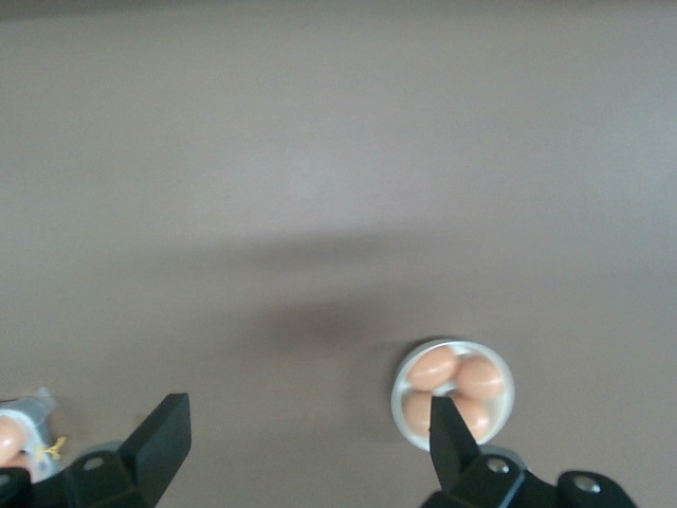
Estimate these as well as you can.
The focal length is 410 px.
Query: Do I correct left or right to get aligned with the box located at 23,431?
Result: Looks like left.
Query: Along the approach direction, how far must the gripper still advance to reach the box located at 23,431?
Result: Something like 23.2 cm.
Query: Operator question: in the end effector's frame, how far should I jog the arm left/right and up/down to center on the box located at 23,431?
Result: It's 30.6 cm to the left and 14.4 cm down in the gripper's frame.
